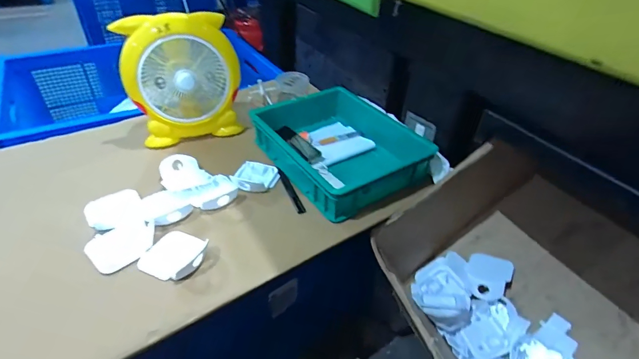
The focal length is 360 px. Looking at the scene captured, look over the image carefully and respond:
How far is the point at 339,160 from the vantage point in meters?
0.80

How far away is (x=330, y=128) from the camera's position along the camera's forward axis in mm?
902

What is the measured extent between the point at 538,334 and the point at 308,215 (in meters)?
0.52

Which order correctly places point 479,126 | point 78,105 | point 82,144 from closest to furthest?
point 479,126 → point 82,144 → point 78,105

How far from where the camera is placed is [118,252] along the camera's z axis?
593mm

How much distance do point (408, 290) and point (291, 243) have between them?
0.39m

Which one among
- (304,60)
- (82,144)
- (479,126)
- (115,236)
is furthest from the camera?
(304,60)

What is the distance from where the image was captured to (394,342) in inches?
40.47

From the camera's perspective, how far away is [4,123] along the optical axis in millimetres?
1049

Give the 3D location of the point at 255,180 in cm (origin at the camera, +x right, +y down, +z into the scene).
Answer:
(-12.8, 0.2, 73.2)

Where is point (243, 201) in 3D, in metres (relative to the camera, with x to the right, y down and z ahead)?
(-0.149, 0.043, 0.713)

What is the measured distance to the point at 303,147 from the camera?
0.82 meters

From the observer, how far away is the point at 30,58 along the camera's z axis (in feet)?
3.99

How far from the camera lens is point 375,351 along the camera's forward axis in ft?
3.35

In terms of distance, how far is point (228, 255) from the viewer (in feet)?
1.99

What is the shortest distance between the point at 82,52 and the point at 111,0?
0.26 m

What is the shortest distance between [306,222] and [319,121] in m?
0.35

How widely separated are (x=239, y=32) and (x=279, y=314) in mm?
1183

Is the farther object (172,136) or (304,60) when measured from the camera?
(304,60)

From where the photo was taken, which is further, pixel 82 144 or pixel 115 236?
pixel 82 144

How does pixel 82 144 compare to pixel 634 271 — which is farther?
pixel 82 144

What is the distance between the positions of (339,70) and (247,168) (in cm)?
51.0

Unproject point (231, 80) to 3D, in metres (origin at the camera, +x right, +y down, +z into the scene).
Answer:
(-0.200, -0.224, 0.825)
